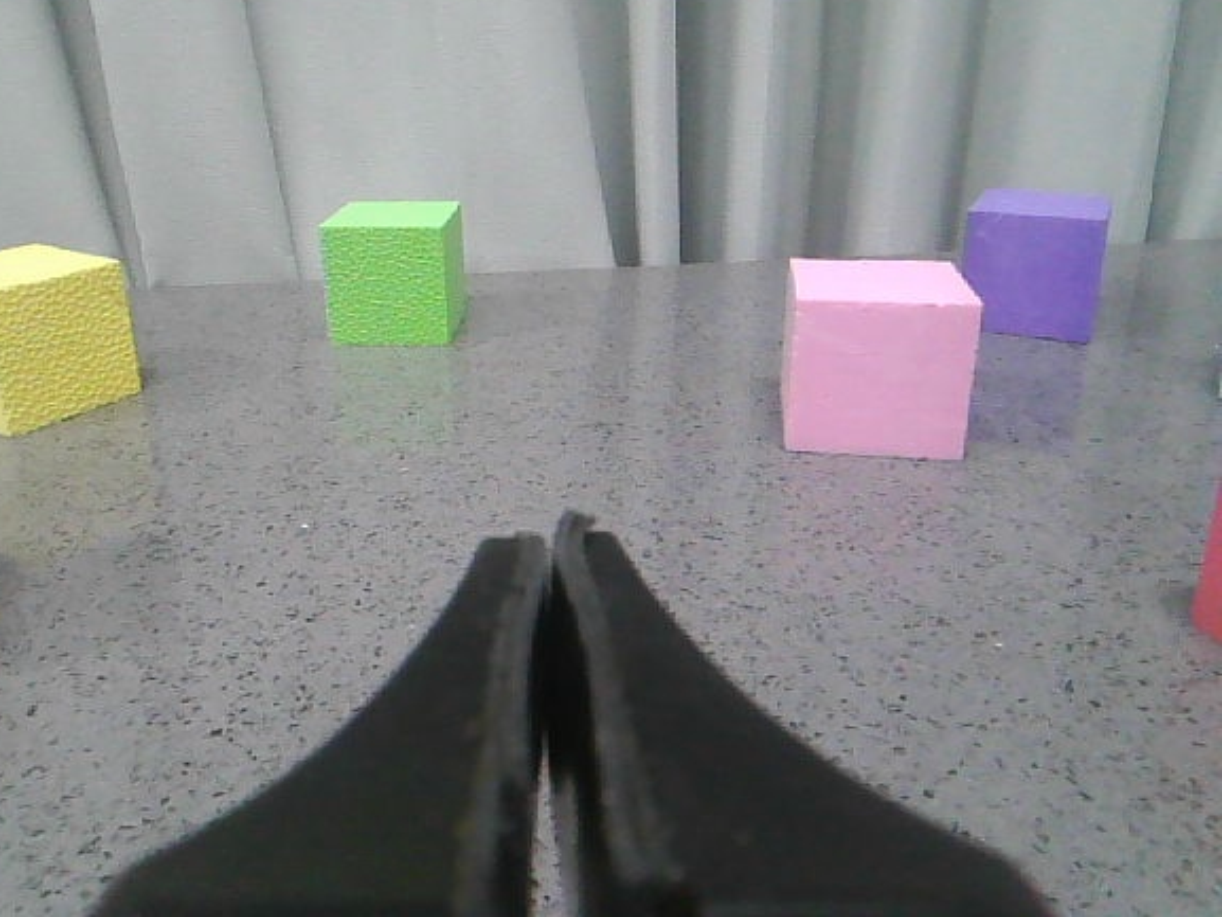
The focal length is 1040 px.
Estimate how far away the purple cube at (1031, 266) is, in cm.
53.4
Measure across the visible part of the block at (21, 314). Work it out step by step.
Physical span ≈ 7.8 cm
Endpoints: (8, 251), (44, 425)
Span in pixels = √((44 - 8)² + (425 - 251)²) = 178 px
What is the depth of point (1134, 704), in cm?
25.0
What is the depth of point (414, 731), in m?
0.075
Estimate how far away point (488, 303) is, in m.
0.582
